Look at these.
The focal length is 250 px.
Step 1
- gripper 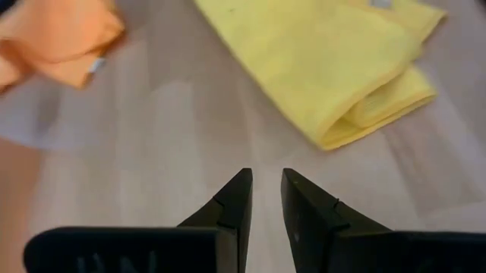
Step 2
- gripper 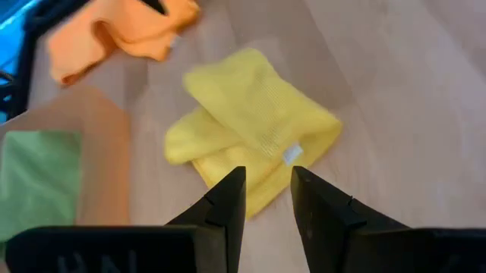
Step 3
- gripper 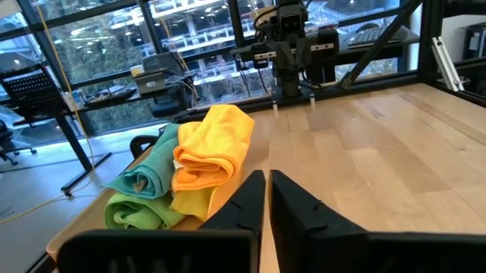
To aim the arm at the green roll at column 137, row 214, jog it 16.2 centimeters to the left and 16.1 centimeters down.
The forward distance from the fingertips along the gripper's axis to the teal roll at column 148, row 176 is 19.2 centimeters.
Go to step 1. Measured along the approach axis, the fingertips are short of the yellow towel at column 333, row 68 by 8.6 centimeters.
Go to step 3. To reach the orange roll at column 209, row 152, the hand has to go left.
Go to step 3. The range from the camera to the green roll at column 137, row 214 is 34.3 centimeters.
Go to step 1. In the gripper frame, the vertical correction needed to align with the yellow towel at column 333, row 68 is 4.2 centimeters up.
